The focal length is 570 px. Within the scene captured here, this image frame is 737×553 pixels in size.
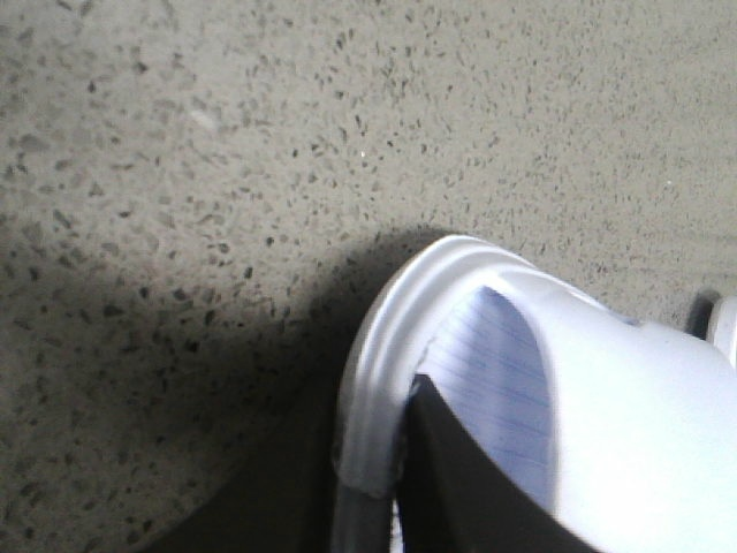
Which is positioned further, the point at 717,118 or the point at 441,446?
the point at 717,118

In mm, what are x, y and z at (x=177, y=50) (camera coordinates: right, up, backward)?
(-36, 38, -107)

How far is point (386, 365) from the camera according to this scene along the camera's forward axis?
101mm

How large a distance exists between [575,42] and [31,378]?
0.195 meters

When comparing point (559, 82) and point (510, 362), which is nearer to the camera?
point (510, 362)

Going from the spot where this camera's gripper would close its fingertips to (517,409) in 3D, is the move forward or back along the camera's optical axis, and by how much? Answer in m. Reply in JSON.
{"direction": "forward", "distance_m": 0.025}

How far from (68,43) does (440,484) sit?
0.090 metres

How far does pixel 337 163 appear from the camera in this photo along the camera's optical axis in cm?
13.4

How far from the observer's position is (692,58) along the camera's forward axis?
0.280 metres

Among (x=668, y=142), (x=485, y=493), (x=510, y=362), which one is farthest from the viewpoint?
(x=668, y=142)

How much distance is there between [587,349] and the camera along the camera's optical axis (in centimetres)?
15.1

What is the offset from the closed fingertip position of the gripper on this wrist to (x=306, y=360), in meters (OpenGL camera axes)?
(-0.014, 0.008, -0.015)

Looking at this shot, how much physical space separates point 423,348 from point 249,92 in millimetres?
63

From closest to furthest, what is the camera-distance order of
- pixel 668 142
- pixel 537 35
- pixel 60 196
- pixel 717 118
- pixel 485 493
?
pixel 485 493
pixel 60 196
pixel 537 35
pixel 668 142
pixel 717 118

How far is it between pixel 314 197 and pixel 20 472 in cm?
7.5

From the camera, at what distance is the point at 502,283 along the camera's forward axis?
14.4 cm

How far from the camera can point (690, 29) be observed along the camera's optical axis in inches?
10.89

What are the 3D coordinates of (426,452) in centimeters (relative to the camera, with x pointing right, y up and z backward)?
(0.8, -2.9, -8.4)

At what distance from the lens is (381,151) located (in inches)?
5.65

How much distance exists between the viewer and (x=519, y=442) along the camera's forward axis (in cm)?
13.9

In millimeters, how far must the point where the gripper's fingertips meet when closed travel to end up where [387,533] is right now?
24

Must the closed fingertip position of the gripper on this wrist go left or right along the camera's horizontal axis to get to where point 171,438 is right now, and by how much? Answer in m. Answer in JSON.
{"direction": "left", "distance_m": 0.038}

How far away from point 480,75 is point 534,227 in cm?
5.5

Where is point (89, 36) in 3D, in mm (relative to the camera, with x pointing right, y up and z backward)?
(-47, 37, -96)

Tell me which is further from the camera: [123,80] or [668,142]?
[668,142]

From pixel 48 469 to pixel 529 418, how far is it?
0.336 ft

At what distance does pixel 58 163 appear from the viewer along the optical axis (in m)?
0.094
